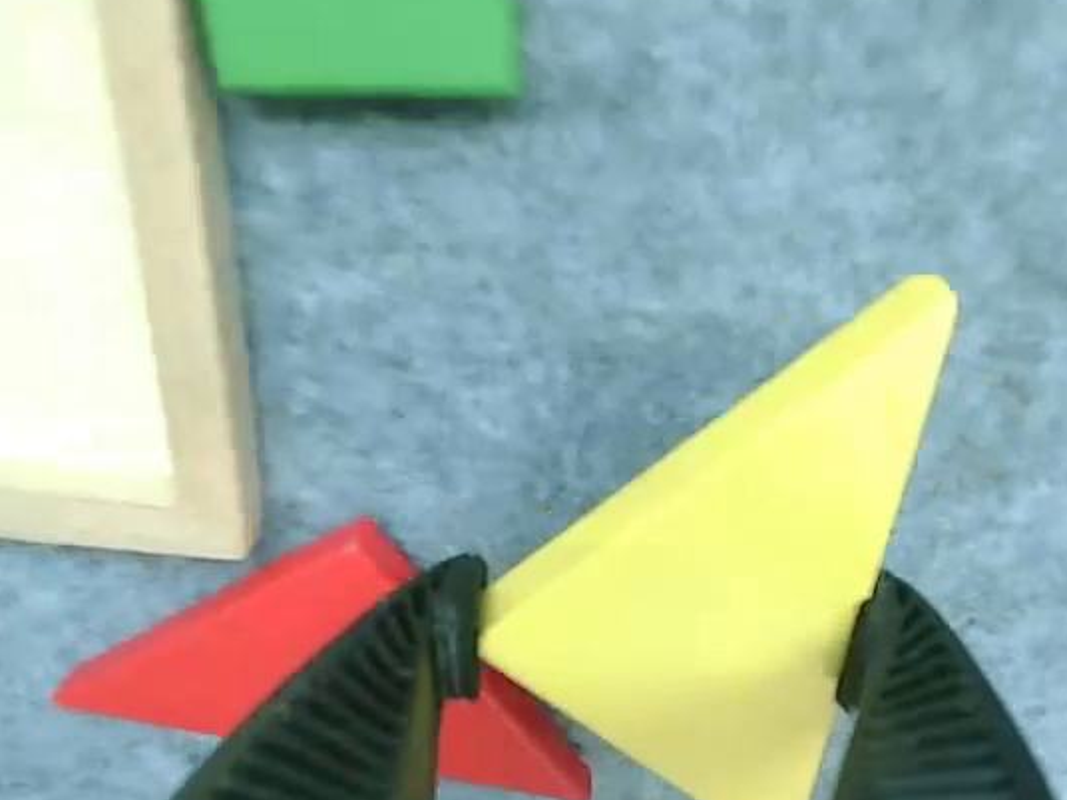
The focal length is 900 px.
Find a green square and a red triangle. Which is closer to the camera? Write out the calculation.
Green square: at (309, 18), depth ≈ 9.9 cm
Red triangle: at (198, 671), depth ≈ 14.7 cm
Comparison: 9.9 < 14.7
Answer: green square
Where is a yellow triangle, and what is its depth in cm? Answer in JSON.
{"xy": [683, 617], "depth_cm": 11.3}
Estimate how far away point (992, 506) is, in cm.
13.8
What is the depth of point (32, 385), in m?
0.129
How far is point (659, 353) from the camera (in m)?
0.126
